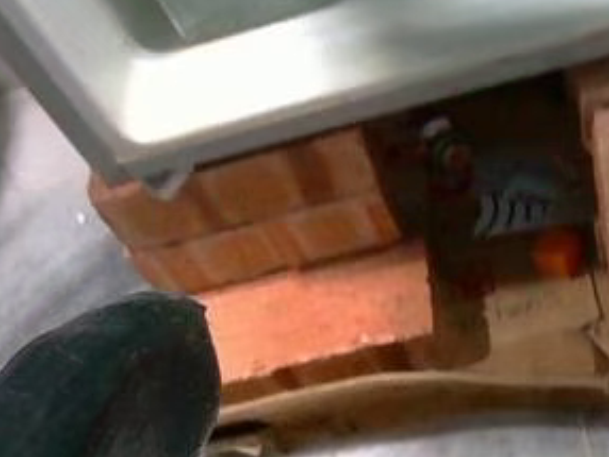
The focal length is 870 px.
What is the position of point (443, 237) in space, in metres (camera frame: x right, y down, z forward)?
(0.117, 0.007, 0.725)

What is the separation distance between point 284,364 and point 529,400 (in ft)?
0.600

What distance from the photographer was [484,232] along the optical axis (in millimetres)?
722

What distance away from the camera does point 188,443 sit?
9.7 cm

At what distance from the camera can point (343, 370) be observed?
646 mm

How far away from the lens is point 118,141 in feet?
1.885

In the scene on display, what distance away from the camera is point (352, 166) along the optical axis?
0.617 m

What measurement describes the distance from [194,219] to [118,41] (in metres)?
0.136

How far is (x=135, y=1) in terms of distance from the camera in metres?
0.592

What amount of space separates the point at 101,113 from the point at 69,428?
509 mm

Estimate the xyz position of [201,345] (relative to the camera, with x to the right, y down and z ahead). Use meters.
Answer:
(-0.011, 0.013, 0.099)

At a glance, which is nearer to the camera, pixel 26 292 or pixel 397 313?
pixel 397 313

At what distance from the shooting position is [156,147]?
1.905 ft

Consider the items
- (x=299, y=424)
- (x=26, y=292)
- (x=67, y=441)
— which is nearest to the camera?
(x=67, y=441)

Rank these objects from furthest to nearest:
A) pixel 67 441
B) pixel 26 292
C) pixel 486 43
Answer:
pixel 26 292 → pixel 486 43 → pixel 67 441

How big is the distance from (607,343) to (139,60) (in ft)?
1.246

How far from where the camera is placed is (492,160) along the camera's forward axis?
762 mm

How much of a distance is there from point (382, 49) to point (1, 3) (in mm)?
218

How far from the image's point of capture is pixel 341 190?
24.95 inches

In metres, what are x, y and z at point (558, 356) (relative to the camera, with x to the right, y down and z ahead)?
(0.191, 0.096, 0.633)

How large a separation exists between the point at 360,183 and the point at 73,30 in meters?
0.212

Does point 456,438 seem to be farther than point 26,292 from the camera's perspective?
No

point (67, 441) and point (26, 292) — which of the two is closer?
point (67, 441)
